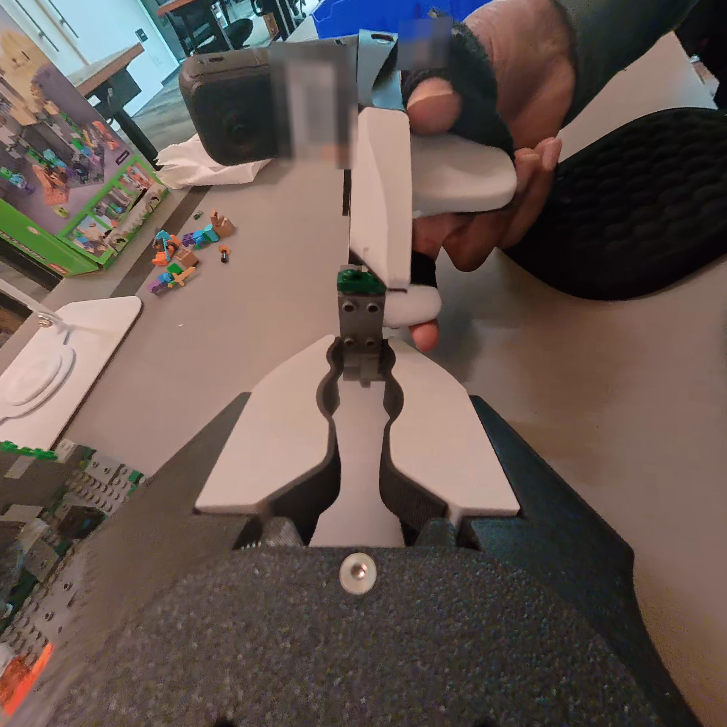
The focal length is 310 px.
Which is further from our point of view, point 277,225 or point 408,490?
point 277,225

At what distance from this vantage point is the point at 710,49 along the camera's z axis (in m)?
0.608

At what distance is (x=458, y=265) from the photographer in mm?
183

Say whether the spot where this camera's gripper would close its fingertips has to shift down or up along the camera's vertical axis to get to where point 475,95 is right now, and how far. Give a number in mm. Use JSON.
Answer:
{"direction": "up", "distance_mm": 80}

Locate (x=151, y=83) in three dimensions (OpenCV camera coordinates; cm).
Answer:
(-300.8, -396.9, 432.4)

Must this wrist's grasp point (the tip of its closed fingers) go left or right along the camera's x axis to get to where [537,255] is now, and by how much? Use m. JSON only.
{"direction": "right", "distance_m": 0.121}

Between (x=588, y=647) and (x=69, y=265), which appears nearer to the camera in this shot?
(x=588, y=647)

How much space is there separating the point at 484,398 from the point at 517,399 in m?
0.018

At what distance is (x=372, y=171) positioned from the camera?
86mm

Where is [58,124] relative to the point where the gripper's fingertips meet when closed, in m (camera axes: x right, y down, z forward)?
(-0.383, -0.293, 0.241)

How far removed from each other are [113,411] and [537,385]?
34.5 centimetres

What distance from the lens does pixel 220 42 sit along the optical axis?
240.8 centimetres

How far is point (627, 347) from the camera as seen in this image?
0.176 metres

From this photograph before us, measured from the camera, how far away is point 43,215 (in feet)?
1.212

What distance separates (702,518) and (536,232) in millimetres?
182

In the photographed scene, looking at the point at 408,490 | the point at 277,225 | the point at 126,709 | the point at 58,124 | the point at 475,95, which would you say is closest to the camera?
the point at 126,709

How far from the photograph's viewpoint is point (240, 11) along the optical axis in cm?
394.2

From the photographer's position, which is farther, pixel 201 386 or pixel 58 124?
pixel 58 124

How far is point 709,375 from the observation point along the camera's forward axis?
157 mm

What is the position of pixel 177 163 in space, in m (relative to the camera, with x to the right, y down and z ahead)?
(-0.305, -0.328, 0.499)

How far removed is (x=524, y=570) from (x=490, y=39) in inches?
7.62

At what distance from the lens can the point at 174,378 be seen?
27.5 centimetres

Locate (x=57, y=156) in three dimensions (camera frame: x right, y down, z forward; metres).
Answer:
(-0.384, -0.260, 0.382)

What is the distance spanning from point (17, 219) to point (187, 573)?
20.82 inches

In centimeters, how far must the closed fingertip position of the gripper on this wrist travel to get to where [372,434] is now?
7.5

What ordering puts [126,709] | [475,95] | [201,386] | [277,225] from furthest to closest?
[277,225] > [201,386] > [475,95] > [126,709]

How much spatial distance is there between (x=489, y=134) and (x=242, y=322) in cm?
24.3
